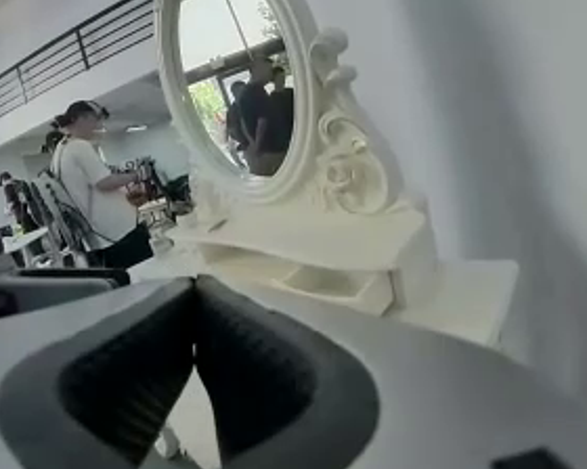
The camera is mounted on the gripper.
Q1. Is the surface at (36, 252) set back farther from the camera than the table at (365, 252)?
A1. yep

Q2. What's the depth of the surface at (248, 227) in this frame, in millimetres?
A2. 786 millimetres

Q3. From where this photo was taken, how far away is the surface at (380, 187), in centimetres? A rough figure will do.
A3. 54 centimetres

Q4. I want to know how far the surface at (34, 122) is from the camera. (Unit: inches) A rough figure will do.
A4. 151 inches

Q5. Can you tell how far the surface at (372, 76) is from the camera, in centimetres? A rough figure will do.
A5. 131 centimetres

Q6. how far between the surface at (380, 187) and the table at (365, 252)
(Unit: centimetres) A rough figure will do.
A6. 12 centimetres

